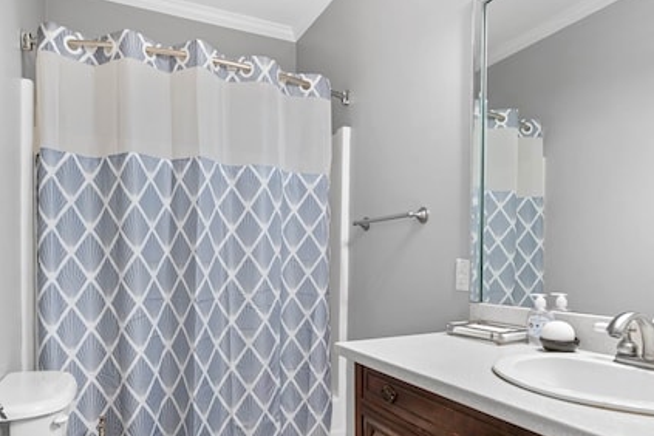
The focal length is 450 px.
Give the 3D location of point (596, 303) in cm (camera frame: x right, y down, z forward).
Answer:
(71, 23, 120)

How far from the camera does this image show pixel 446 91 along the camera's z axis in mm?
1737

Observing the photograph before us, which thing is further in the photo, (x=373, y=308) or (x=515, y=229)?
(x=373, y=308)

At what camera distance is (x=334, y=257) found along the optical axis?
2396mm

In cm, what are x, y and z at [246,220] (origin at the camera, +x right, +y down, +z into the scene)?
(-38, 2, 214)

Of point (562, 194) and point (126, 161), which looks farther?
point (126, 161)

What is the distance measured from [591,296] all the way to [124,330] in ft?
5.59

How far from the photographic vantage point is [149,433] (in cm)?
188

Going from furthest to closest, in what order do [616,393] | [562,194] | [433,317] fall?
[433,317] → [562,194] → [616,393]

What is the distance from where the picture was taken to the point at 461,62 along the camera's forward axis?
167cm

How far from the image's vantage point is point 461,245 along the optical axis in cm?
163

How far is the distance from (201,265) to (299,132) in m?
0.83

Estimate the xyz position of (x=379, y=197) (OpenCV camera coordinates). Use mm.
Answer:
(241, -91, 2110)

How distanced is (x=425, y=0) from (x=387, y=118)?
475 mm

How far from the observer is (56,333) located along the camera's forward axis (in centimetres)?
176

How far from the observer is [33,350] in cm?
176

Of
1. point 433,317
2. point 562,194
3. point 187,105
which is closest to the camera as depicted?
point 562,194

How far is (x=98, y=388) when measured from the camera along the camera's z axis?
6.03ft

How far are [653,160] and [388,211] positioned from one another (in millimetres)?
1063

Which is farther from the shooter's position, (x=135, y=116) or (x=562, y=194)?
(x=135, y=116)

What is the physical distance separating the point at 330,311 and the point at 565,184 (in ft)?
4.60

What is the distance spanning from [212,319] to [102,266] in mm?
512

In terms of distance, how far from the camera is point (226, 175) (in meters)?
2.12
